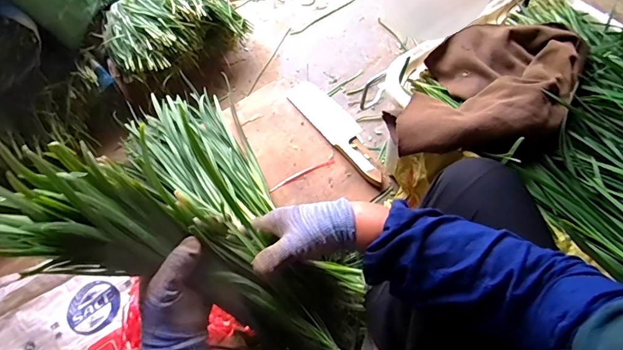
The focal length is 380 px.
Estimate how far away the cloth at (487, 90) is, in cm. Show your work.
Edge pixels: (383, 113), (566, 113)
Physical span parallel to the image plane ≈ 32.3 cm
Span in the image = 566 - 383 = 183 px
Distance = focal length × physical span / span in the image = 380 × 32.3 / 183 = 67.1 cm
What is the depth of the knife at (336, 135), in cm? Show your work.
Edge pixels: (290, 89), (385, 186)
Physical span parallel to the image plane ≈ 27.4 cm
Span in the image = √((385 - 290)² + (186 - 89)²) = 136 px
Distance = focal length × physical span / span in the image = 380 × 27.4 / 136 = 76.6 cm
